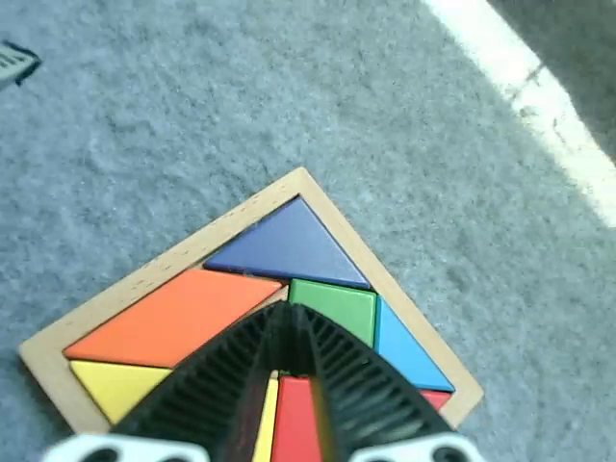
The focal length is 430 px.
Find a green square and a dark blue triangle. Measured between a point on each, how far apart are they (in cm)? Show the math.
Green square: at (331, 305), depth ≈ 16.6 cm
Dark blue triangle: at (288, 246), depth ≈ 17.0 cm
Gap in the image plane ≈ 2.8 cm
Depth gap = 17.0 − 16.6 = 0.4 cm
Total distance = √(gap in the image plane² + depth gap²) = √(2.8² + 0.4²) = 2.8 cm
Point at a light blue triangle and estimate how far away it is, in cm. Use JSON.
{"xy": [404, 348], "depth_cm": 17.0}
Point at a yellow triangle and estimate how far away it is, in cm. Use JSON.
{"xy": [115, 386], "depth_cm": 13.9}
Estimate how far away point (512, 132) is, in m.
0.234
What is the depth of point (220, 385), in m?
0.091
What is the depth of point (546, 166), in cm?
23.3
